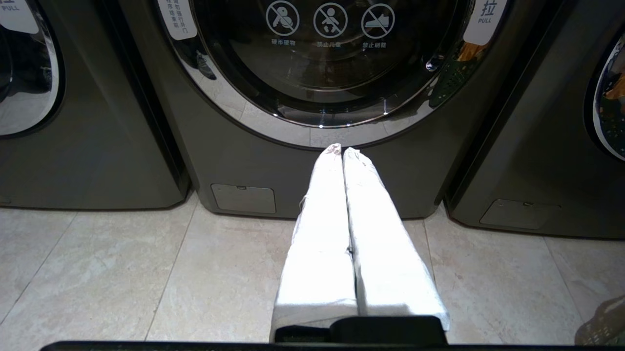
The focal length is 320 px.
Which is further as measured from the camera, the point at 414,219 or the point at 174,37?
the point at 414,219

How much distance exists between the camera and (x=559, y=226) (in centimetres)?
84.7

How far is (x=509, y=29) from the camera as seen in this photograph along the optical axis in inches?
20.06

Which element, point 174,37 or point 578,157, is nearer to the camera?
point 174,37

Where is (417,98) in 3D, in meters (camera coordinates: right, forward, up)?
(0.192, 0.593, 0.146)

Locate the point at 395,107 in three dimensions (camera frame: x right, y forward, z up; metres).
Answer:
(0.154, 0.608, 0.134)

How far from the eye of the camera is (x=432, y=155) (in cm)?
71.5

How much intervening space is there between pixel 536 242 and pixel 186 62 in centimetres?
97.9

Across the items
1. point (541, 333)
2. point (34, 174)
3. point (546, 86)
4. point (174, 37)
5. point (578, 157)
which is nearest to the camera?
point (174, 37)

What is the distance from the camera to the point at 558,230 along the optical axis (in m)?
0.858

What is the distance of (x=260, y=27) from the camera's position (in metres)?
0.513

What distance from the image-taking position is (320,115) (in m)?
0.628

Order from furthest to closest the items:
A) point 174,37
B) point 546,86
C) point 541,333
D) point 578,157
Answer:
point 541,333 → point 578,157 → point 546,86 → point 174,37

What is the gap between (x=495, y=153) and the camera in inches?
28.05

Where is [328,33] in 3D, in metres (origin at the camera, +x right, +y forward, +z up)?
(0.024, 0.513, 0.230)

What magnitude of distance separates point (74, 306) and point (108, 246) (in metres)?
0.158

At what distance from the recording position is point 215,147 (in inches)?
27.69

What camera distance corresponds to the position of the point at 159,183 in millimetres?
835

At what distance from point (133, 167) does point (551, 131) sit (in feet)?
3.028

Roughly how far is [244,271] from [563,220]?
83.6 centimetres

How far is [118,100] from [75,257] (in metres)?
0.470

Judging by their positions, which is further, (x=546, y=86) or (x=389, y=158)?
(x=389, y=158)

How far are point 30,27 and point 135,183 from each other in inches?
15.68
